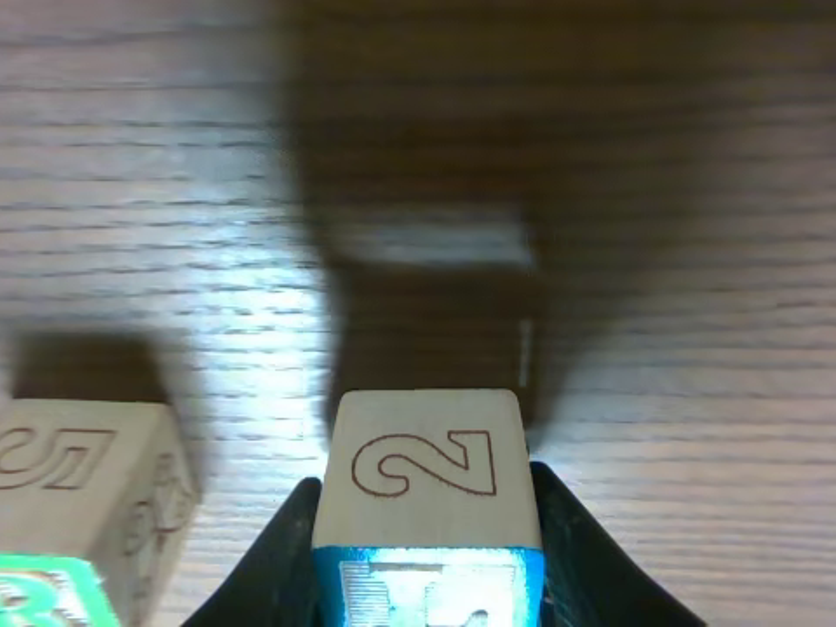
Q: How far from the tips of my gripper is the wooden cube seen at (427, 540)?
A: 2.4 centimetres
